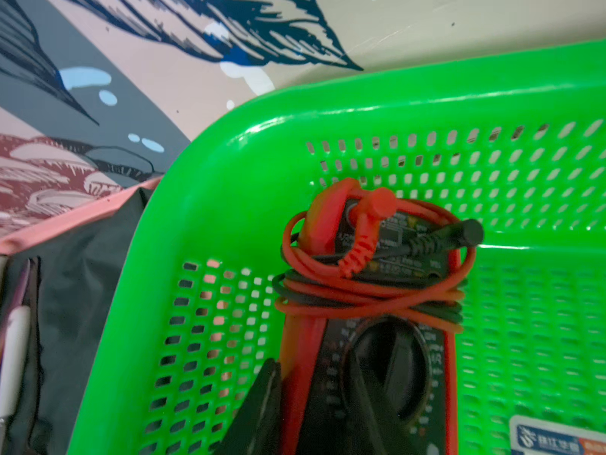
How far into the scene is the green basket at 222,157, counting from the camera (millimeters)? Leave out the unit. 110
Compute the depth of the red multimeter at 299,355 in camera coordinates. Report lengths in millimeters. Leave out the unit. 81
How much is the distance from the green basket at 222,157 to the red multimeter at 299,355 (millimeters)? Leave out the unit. 79
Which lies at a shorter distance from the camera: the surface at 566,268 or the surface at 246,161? surface at 246,161
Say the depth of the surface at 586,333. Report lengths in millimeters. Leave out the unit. 125
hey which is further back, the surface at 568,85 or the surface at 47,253 surface at 47,253
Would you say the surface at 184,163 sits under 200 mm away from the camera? Yes.
